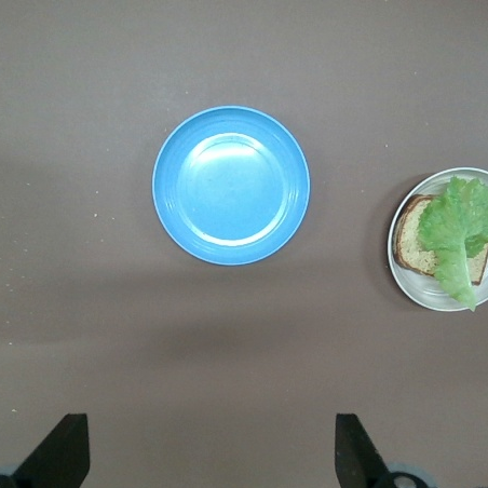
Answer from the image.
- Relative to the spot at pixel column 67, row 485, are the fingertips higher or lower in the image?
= higher
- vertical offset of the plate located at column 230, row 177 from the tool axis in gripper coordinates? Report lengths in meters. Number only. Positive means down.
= -0.140
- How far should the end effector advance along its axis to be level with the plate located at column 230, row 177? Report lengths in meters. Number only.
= 0.393
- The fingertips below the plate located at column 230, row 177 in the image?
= yes
